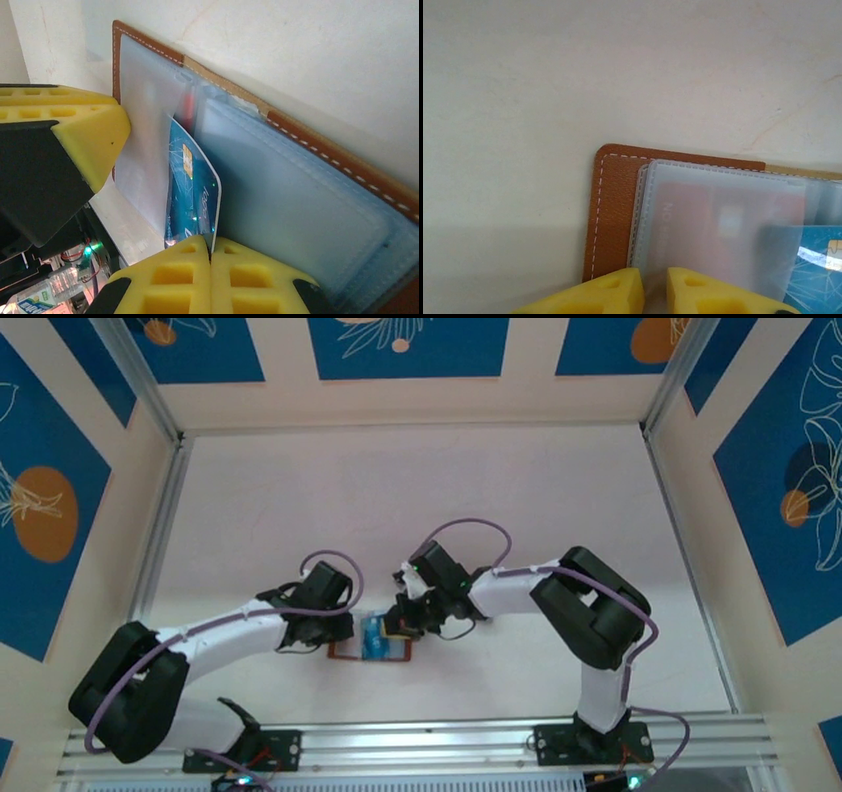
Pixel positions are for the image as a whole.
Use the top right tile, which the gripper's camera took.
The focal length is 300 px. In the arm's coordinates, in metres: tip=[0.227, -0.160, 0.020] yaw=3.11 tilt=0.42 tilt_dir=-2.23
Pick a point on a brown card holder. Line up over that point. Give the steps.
Brown card holder: at (611, 215)
Where the gripper would land: (650, 279)
Offset right in the picture ≈ -0.012 m
Offset up in the picture ≈ 0.021 m
Picture right, in the arm's axes = (cos(yaw), sin(yaw)) = (cos(3.11), sin(3.11)) = (-1.000, 0.032)
Picture up, in the arm's axes = (-sin(yaw), cos(yaw)) = (-0.032, -1.000)
Move = offset right × picture right + offset up × picture up = -0.012 × (-1.000, 0.032) + 0.021 × (-0.032, -1.000) = (0.011, -0.021) m
Target = tip + move = (0.227, -0.160) + (0.011, -0.021) = (0.238, -0.181) m
Distance to move = √(0.011² + (-0.021)²) = 0.024 m
Lined up before moving (within 0.02 m)? 0.024 ≥ 0.02, so no
